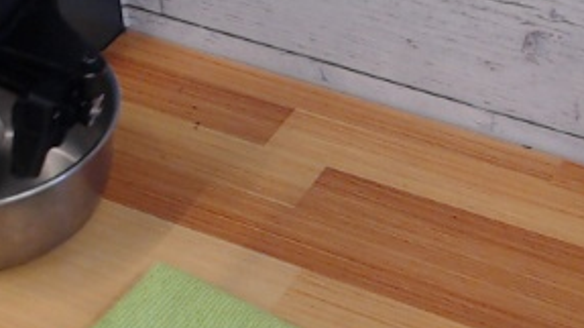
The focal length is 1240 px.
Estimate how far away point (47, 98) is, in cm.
45.5
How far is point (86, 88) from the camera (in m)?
0.457
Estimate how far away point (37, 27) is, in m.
0.454
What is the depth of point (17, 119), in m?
0.464
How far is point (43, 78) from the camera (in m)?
0.456
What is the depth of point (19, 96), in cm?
45.6
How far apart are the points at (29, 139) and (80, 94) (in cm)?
2.9
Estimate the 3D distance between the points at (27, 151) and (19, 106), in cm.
2.4
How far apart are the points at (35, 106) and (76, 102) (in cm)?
1.5
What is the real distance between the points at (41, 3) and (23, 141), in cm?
5.2
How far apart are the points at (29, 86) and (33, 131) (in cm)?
1.7
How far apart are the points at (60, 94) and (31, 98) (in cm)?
1.0
